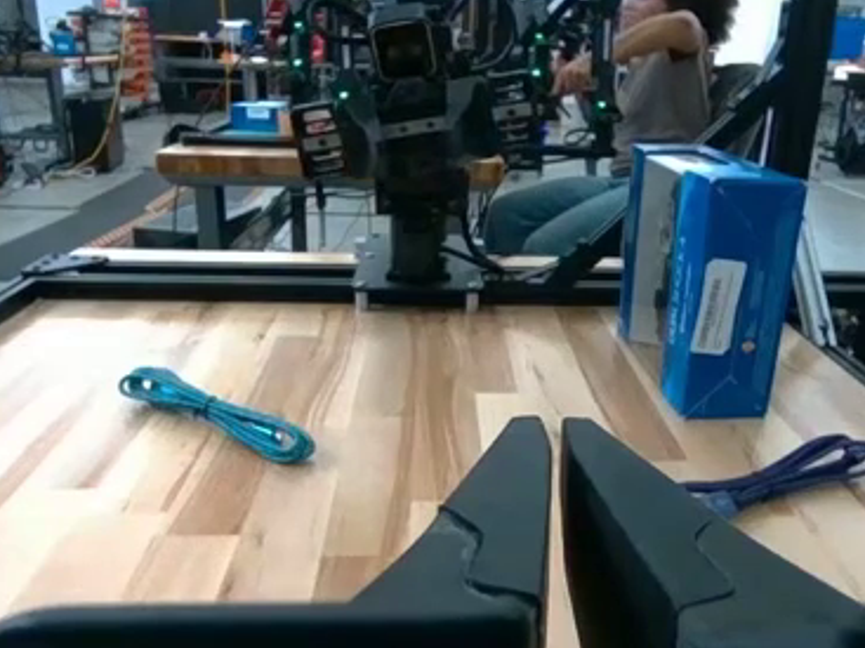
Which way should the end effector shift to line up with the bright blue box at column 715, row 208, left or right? Easy: right.
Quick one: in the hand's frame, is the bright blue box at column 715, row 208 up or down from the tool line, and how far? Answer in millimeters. Move the gripper 43 millimeters down.
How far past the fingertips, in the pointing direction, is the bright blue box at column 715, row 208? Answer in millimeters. That'd be 395 millimeters.
